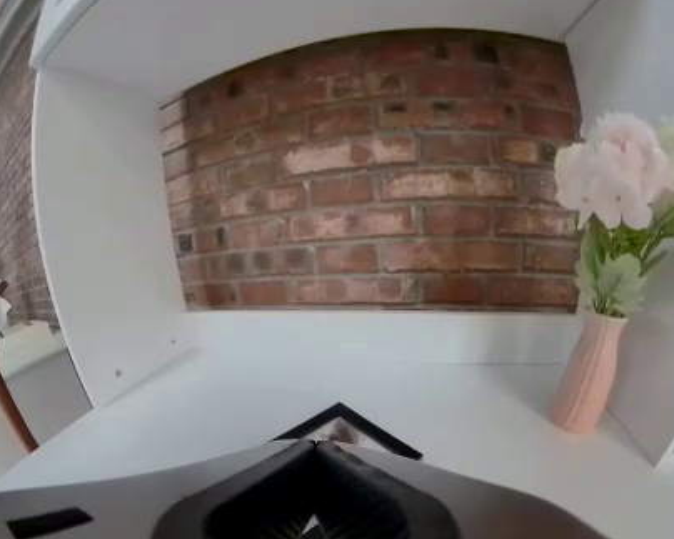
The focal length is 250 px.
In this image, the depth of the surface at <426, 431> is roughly 22.5 centimeters.
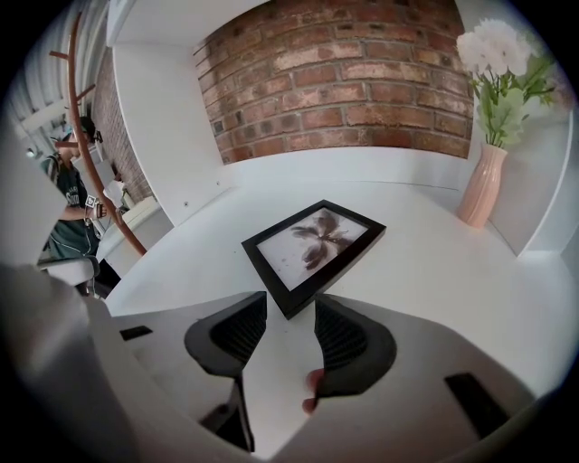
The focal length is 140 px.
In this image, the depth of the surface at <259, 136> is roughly 38.7 centimeters.
